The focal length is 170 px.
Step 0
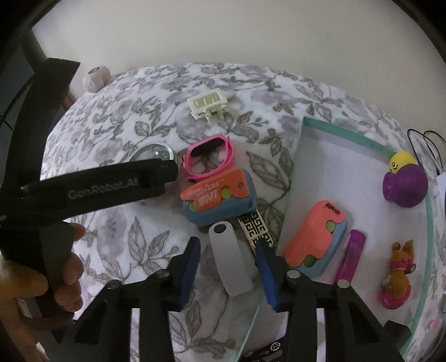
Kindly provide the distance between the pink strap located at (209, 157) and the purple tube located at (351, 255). The distance from the pink strap located at (209, 157) to the purple tube located at (351, 255) is 18.7 centimeters.
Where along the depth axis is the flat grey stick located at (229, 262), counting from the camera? In camera coordinates, the flat grey stick located at (229, 262) has a depth of 11.0 centimeters.
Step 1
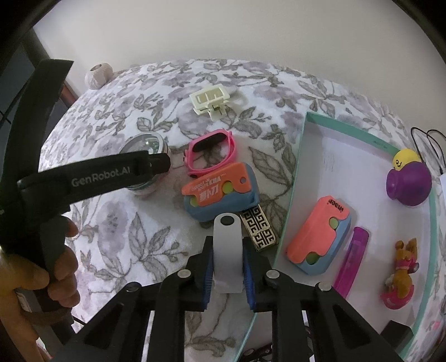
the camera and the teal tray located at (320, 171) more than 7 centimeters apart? Yep.
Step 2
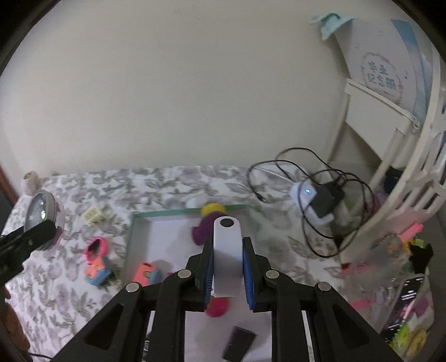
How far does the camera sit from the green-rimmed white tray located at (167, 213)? The camera is separated from the green-rimmed white tray located at (167, 213) by 31.3 centimeters.
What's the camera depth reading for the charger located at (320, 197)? Along the camera's viewing axis, the charger located at (320, 197) is 28.0 centimeters out.
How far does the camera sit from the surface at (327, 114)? The range from the camera to the surface at (327, 114) is 35.7 centimeters.
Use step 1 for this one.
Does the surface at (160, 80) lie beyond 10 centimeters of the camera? Yep.
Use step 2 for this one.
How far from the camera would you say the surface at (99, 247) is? The distance from the camera to the surface at (99, 247) is 27.3 centimeters.
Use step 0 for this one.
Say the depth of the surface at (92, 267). The depth of the surface at (92, 267) is 16.0 centimeters.
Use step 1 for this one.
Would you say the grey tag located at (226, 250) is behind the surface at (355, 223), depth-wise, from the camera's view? Nope.
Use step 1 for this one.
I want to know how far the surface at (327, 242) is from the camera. The distance from the camera to the surface at (327, 242) is 12.0 centimeters.
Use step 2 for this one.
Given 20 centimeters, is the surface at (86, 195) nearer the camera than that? Nope.
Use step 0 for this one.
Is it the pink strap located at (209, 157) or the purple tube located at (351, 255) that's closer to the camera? The pink strap located at (209, 157) and the purple tube located at (351, 255) differ in depth, and the closer of them is the purple tube.
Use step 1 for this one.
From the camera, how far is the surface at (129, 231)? From where the picture was taken, the surface at (129, 231) is about 17.2 centimeters away.
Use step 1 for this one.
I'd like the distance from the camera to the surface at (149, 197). Looking through the camera, the surface at (149, 197) is about 18.4 centimeters away.
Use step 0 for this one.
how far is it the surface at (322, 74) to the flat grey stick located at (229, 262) The surface at (322, 74) and the flat grey stick located at (229, 262) are 38.4 centimeters apart.
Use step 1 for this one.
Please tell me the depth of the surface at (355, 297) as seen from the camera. The surface at (355, 297) lies at roughly 11.0 centimeters from the camera.
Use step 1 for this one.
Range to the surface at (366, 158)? The range from the camera to the surface at (366, 158) is 15.9 centimeters.
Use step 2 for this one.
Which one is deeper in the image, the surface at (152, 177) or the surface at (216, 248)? Seen from the camera, of the surface at (216, 248) and the surface at (152, 177) the further one is the surface at (152, 177).
